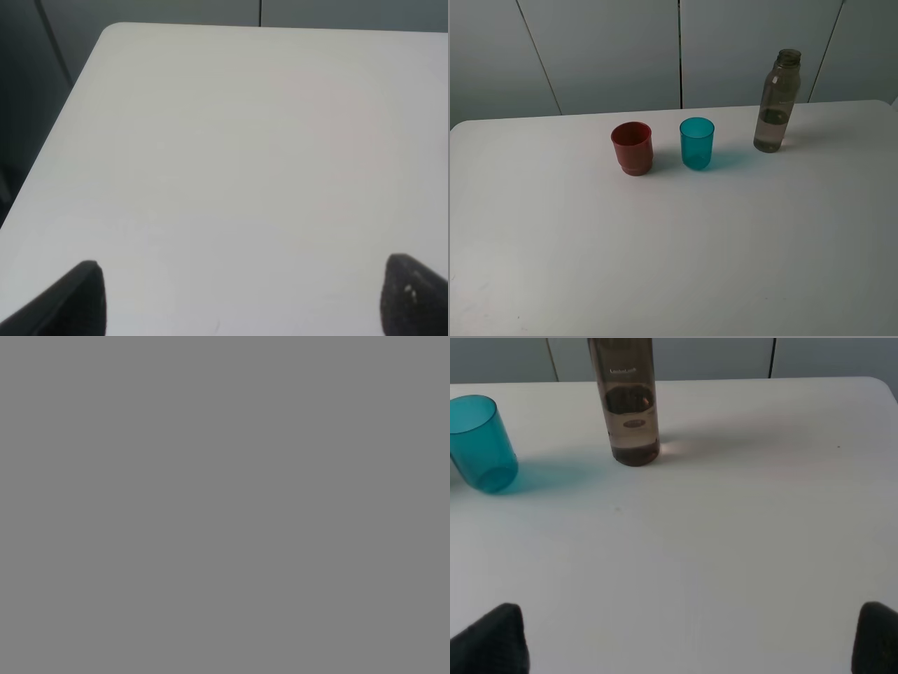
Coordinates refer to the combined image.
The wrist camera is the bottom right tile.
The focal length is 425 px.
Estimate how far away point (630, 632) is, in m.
0.380
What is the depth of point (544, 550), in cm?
44.3
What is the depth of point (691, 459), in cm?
53.0
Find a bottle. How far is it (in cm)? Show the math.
Pixel: (624, 405)
Edge pixels: (602, 403), (655, 399)
Span in the image = √((655 − 602)² + (403 − 399)²) = 53 px
True span ≈ 6.0 cm
Depth = focal length × true span ÷ span in the image = 425 × 6.0 ÷ 53 = 48.1 cm
